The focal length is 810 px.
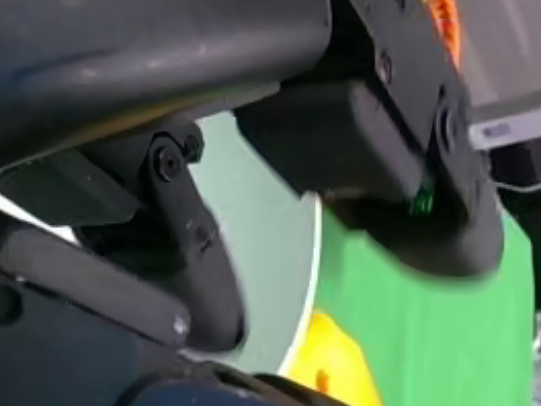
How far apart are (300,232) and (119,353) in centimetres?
23.6

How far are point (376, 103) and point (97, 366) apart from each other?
0.059m

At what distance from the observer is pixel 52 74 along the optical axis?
7.4 cm

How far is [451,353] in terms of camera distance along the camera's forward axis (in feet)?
2.141

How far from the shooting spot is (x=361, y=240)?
554mm

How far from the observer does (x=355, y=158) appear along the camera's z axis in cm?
13.3

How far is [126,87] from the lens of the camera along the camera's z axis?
7.9 cm

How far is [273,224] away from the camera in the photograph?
13.19 inches

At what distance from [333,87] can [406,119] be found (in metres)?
0.015

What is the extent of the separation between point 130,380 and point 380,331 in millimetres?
467

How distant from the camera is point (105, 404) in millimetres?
97

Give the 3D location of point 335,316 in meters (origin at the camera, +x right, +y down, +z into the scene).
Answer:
(0.041, 0.072, 0.505)

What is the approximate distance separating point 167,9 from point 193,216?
0.076 metres

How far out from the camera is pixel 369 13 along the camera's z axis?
119 millimetres

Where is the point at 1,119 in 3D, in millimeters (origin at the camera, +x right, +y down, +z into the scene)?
(-23, -7, 73)

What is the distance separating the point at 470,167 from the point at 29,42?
10.6cm

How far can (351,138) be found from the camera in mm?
129

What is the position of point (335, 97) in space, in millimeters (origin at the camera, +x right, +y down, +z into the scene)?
(10, -16, 122)
